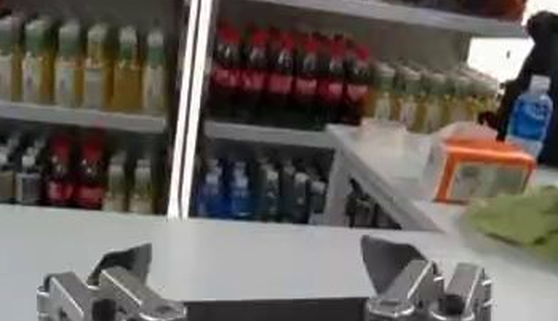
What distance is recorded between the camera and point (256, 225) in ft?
2.128

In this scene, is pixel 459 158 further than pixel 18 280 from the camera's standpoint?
Yes

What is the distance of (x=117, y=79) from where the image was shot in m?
1.305

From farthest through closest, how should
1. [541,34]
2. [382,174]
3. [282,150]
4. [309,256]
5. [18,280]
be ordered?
1. [282,150]
2. [541,34]
3. [382,174]
4. [309,256]
5. [18,280]

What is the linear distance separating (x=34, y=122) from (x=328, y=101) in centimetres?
84.4

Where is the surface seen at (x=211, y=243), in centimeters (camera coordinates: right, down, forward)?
(-7.5, 9.1, 58.2)

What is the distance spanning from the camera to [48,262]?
1.605 ft

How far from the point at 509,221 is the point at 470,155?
139 millimetres

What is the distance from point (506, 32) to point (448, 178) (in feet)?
2.755

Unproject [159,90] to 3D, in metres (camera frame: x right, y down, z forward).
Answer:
(-0.306, -0.179, 1.324)

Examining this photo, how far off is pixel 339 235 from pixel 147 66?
826 millimetres

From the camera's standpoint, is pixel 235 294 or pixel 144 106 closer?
pixel 235 294

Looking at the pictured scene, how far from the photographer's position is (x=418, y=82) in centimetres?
146.7

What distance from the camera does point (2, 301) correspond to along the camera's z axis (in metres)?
0.423

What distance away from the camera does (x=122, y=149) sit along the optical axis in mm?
1497

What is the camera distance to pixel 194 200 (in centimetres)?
136.3

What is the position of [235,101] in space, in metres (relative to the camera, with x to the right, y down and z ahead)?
(-0.118, -0.158, 1.408)

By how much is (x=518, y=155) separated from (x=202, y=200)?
80.1cm

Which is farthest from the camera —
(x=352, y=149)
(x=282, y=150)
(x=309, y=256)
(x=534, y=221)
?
(x=282, y=150)

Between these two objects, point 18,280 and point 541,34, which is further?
point 541,34

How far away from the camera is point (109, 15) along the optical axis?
5.173ft

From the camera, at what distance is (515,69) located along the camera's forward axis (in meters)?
1.670

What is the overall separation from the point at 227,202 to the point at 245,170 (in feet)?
0.426
